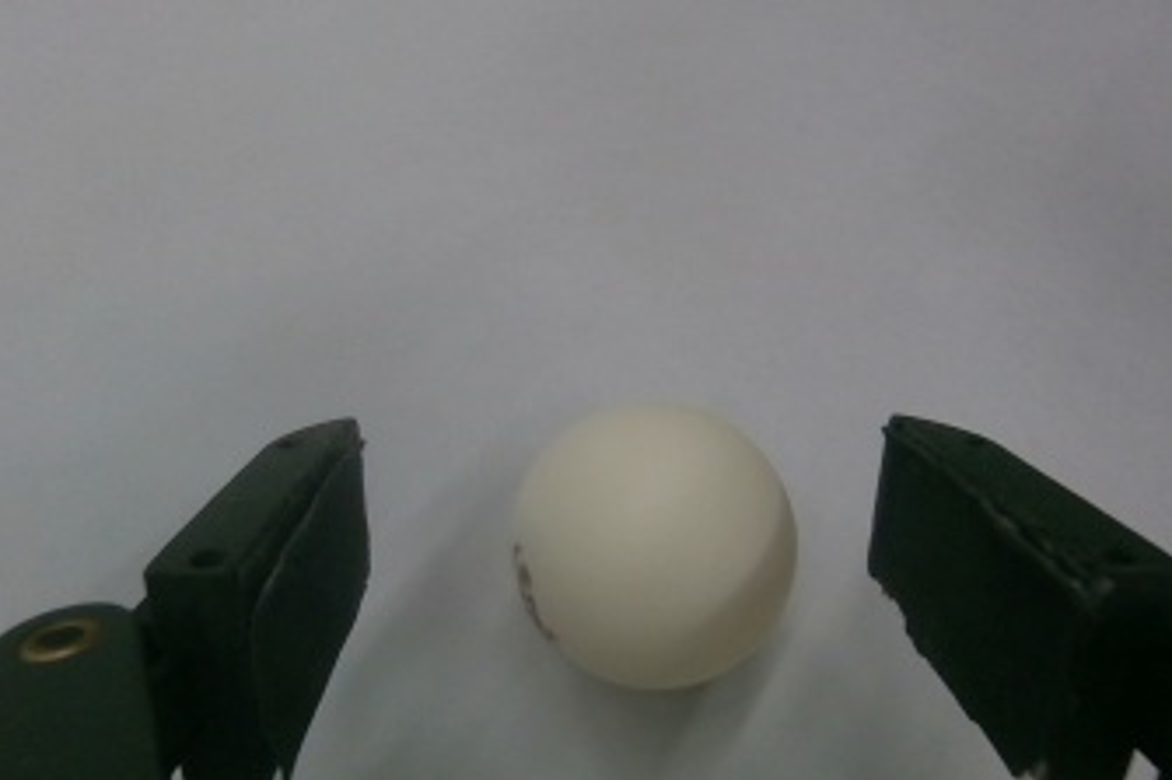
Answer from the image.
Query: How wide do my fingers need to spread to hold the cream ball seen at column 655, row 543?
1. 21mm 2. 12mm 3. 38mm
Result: 3
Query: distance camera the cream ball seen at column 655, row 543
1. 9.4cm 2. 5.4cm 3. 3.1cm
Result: 1
